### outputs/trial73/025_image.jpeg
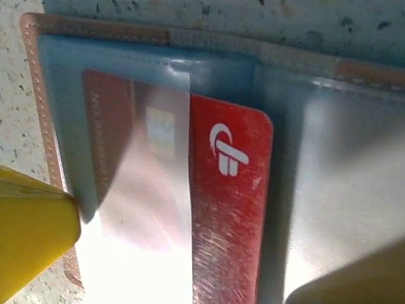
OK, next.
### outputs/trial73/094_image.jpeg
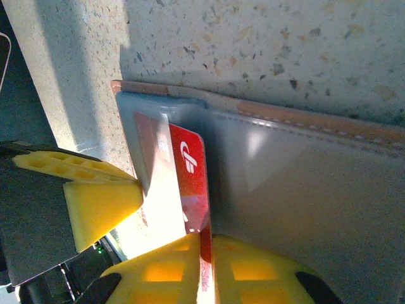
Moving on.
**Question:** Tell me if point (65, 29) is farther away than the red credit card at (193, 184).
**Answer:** yes

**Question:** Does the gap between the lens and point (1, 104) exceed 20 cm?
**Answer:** yes

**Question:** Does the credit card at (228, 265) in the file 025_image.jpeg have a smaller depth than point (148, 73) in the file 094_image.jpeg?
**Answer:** yes

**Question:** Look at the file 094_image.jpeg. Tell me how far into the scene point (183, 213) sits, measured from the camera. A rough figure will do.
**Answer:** 11 cm

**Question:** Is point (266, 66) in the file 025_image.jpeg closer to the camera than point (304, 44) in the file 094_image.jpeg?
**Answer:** no

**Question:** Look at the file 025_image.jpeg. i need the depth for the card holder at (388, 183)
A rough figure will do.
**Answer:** 7 cm

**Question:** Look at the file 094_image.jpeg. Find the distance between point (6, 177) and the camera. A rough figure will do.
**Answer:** 10 cm

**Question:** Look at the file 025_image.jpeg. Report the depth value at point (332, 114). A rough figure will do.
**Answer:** 7 cm

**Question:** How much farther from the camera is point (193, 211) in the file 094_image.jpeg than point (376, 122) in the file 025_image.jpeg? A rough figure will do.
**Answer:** 3 cm

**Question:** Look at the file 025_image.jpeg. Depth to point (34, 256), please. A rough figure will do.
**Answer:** 11 cm

